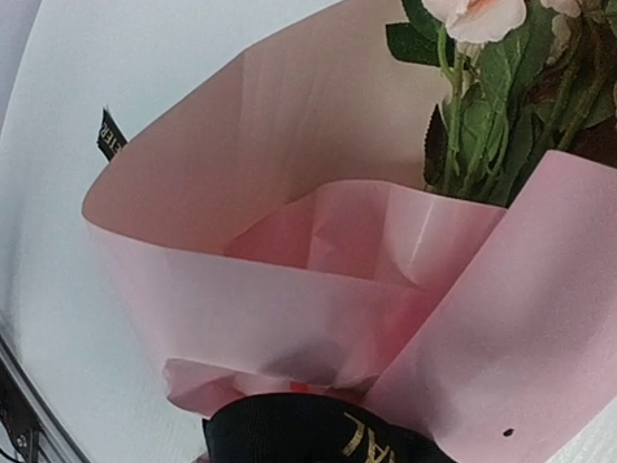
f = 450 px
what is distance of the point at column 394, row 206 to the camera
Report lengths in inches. 5.9 in, roughly.
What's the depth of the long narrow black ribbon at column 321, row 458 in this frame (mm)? 82 mm or so.
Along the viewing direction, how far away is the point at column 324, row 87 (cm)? I'd say 18.6 cm.
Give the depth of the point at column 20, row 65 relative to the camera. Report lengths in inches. It's roughly 17.8 in from the lens.
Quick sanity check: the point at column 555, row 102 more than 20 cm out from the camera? no
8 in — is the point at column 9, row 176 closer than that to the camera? no
